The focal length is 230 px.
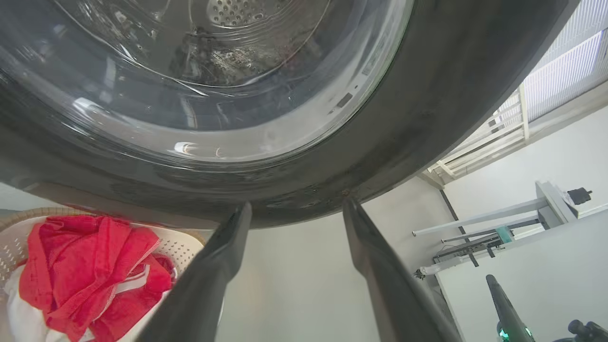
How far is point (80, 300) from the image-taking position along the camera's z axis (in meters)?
0.30

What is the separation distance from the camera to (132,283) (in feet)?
1.24

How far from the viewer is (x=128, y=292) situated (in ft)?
1.21

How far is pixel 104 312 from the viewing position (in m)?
0.33

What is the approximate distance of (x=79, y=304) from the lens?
29.9 cm

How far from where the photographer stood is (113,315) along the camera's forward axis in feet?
1.12
